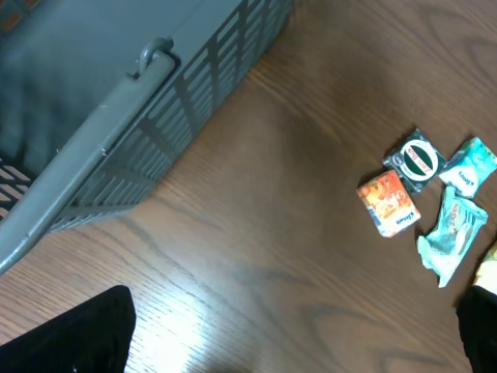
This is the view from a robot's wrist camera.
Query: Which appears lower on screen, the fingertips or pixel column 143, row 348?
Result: Pixel column 143, row 348.
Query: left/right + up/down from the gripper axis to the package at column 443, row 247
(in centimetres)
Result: Right 19.8 cm, down 19.3 cm.
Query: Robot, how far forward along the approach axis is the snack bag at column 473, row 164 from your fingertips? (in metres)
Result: About 0.349 m.
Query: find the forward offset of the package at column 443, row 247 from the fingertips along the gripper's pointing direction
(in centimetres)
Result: About 29.1 cm.
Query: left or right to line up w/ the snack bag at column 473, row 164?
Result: Right.
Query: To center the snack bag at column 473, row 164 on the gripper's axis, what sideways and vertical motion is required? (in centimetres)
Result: Right 24.3 cm, down 9.9 cm.
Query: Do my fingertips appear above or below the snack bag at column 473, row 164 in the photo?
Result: Below.
